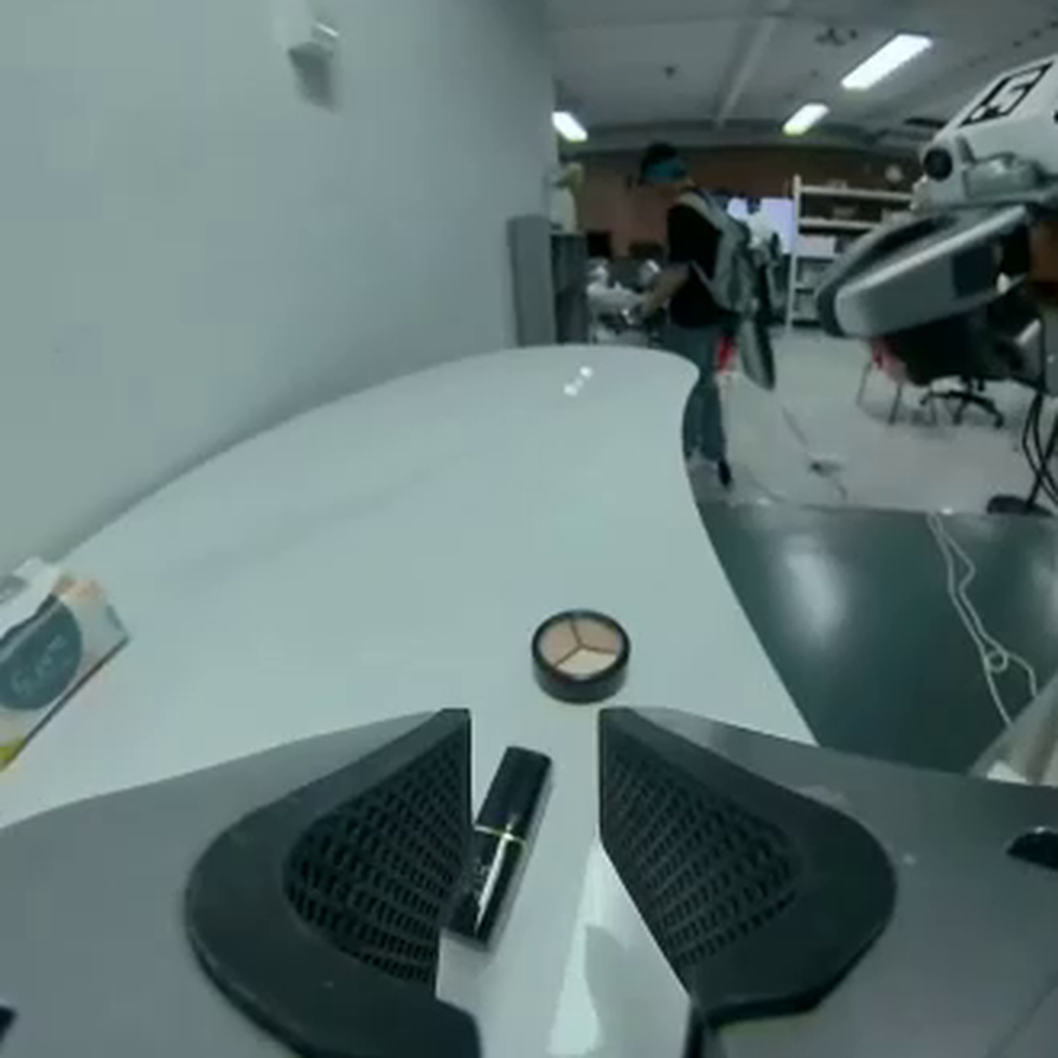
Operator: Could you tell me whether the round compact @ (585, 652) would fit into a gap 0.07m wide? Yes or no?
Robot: yes
